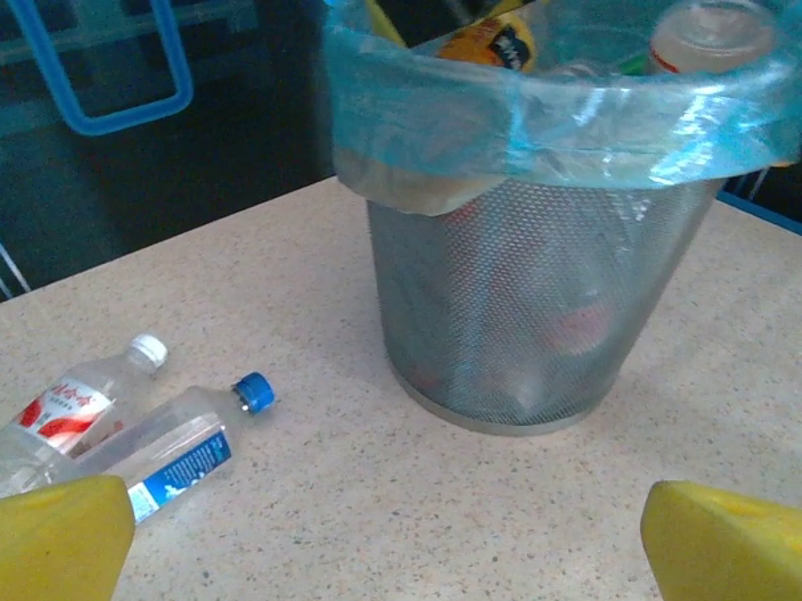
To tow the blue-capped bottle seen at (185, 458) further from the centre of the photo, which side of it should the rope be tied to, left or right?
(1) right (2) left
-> (2)
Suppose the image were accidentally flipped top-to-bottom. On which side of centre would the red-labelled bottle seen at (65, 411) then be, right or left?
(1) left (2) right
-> (1)
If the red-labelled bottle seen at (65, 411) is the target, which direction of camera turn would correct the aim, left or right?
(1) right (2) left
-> (2)
